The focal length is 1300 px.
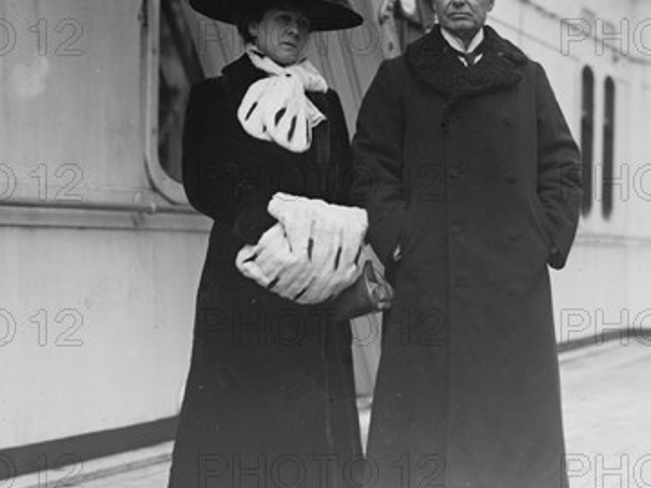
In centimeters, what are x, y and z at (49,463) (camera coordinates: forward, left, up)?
(635, 133, -106)

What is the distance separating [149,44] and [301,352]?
2937mm

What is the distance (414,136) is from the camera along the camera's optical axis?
14.4 ft

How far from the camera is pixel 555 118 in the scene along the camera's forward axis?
4435mm

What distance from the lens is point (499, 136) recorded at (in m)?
4.31

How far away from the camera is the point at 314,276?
167 inches

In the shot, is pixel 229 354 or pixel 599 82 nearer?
pixel 229 354

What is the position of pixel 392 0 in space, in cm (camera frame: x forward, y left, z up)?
(655, -34, 122)

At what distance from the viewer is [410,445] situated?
4296 mm

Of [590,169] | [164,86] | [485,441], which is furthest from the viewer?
[590,169]

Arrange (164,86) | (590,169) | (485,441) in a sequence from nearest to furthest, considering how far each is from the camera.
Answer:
(485,441), (164,86), (590,169)

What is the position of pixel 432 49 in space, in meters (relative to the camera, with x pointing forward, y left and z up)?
(4.39, -0.36, 0.66)

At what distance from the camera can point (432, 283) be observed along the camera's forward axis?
4313 mm

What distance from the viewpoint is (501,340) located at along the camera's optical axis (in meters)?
4.27

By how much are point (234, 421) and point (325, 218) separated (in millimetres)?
811

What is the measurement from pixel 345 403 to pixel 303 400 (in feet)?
0.59

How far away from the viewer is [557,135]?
14.5 ft

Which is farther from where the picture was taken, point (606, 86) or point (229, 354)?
point (606, 86)

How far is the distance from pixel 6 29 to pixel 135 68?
946mm

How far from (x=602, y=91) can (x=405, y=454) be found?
1137 centimetres

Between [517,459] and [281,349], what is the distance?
0.89 meters

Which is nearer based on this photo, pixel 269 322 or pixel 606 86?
pixel 269 322

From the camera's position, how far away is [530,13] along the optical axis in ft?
42.6
